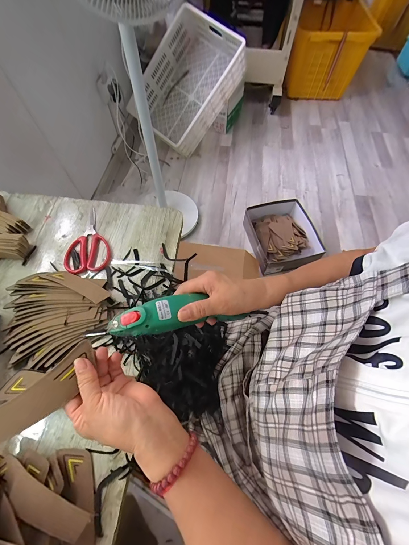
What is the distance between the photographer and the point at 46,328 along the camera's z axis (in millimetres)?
436

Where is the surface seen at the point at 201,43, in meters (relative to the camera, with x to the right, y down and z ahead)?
(-0.020, -1.468, 1.517)

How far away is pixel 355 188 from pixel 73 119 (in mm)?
1689

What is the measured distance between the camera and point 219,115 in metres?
1.578

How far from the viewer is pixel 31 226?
59.7cm

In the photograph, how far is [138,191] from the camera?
1380 mm

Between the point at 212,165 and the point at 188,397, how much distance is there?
1.499 meters

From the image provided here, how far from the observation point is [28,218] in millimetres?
610

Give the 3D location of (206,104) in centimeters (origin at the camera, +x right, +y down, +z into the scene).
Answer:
(1.4, -100.0, 140.8)

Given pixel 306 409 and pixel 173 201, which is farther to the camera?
pixel 173 201

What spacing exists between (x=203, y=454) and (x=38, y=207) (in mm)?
678

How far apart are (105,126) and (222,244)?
1.033 m

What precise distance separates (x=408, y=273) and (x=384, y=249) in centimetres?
5.7

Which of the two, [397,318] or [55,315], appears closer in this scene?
[397,318]

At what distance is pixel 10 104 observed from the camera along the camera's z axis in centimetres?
84.0

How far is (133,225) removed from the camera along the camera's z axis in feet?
1.924

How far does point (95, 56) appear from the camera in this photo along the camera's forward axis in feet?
3.811

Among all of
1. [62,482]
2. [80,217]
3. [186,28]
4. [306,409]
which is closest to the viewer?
[306,409]

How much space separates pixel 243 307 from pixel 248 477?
22.9 centimetres

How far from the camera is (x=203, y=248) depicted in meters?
1.081

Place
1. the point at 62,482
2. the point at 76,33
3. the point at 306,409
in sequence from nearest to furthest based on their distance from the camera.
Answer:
the point at 306,409 → the point at 62,482 → the point at 76,33

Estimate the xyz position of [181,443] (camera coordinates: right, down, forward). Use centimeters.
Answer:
(-2.5, 18.3, 25.3)

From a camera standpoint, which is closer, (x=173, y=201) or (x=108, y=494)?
(x=108, y=494)
